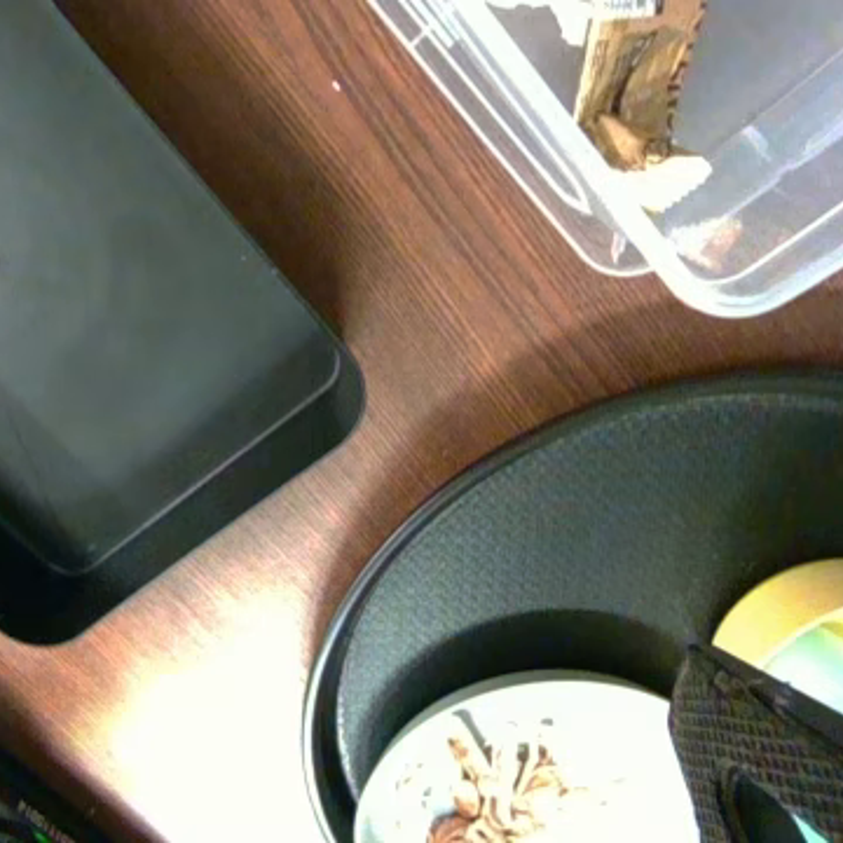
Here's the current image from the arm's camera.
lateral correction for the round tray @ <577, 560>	Right 11.6cm
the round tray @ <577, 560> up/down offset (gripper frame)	Down 12.8cm
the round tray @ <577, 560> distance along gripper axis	20.1cm
